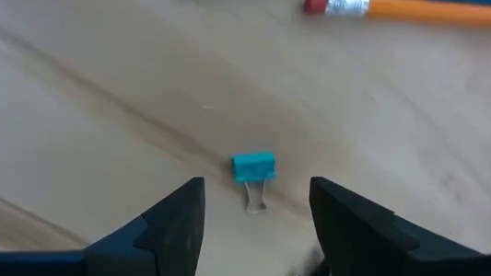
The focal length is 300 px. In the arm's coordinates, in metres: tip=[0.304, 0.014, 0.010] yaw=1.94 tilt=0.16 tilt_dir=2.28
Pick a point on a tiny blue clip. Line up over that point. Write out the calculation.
Tiny blue clip: at (253, 166)
Where the gripper would land: (253, 179)
Offset right in the image: about 0.000 m
Offset up in the image: about 0.005 m
Image right, in the arm's axes = (cos(yaw), sin(yaw)) = (cos(1.94), sin(1.94)) = (-0.361, 0.933)
Image up, in the arm's axes = (-sin(yaw), cos(yaw)) = (-0.933, -0.361)
Move = offset right * image right + offset up * image up = 0.000 * (-0.361, 0.933) + 0.005 * (-0.933, -0.361) = (-0.005, -0.002) m
Goal = tip + move = (0.304, 0.014) + (-0.005, -0.002) = (0.299, 0.012) m
Length of the move = sqrt((-0.005)^2 + (-0.002)^2) = 0.005 m
Already lined up (within 0.02 m)? 0.005 < 0.02, so yes
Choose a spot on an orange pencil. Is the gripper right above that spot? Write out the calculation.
Orange pencil: at (413, 10)
Where the gripper would land: (253, 179)
Offset right in the image: about 0.055 m
Offset up in the image: about 0.062 m
Image right, in the arm's axes = (cos(yaw), sin(yaw)) = (cos(1.94), sin(1.94)) = (-0.361, 0.933)
Image up, in the arm's axes = (-sin(yaw), cos(yaw)) = (-0.933, -0.361)
Move = offset right * image right + offset up * image up = 0.055 * (-0.361, 0.933) + 0.062 * (-0.933, -0.361) = (-0.078, 0.029) m
Goal = tip + move = (0.304, 0.014) + (-0.078, 0.029) = (0.226, 0.043) m
Length of the move = sqrt((-0.078)^2 + 0.029^2) = 0.083 m
Lined up (within 0.02 m)? 0.083 >= 0.02, so no
